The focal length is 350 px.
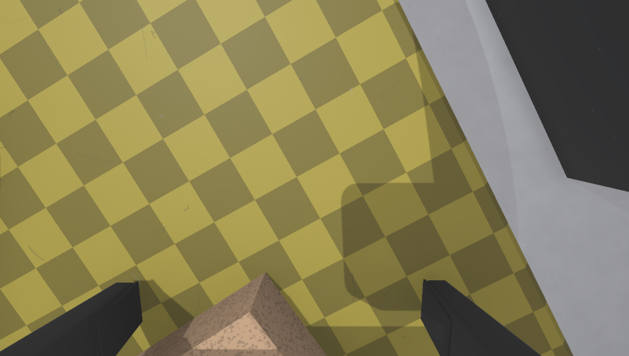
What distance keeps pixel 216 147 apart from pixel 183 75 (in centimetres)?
2.6

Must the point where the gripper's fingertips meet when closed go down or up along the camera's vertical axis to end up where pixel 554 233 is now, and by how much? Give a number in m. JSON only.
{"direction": "down", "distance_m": 0.074}

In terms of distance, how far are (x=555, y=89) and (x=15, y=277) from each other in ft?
2.42

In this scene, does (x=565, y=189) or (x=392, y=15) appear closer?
(x=392, y=15)

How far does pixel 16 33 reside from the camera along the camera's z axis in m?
0.12

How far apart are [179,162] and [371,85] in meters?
0.07

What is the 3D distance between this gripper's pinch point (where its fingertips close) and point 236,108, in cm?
6.7

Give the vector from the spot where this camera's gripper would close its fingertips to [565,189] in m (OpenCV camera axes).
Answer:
(0.523, -0.019, 0.599)

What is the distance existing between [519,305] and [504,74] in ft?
2.25

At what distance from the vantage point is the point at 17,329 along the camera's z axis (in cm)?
13.2

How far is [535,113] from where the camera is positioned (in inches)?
27.57

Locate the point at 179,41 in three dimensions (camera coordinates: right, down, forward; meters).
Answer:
(-0.043, -0.044, 0.114)

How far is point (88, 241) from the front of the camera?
0.413 feet

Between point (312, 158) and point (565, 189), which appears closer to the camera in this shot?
point (312, 158)

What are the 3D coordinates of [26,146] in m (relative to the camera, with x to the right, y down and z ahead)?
(-0.099, -0.011, 0.121)

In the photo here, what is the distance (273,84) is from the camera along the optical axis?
0.12m

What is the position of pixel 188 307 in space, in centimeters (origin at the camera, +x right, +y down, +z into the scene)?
(-4.6, 4.7, 12.9)

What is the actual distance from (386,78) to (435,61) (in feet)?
2.11

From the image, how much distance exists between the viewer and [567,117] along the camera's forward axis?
622 millimetres

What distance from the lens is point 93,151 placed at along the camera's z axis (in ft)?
0.40

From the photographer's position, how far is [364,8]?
0.11m

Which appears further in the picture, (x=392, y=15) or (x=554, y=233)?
(x=554, y=233)

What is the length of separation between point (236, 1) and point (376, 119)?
0.06 metres

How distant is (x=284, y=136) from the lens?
118mm
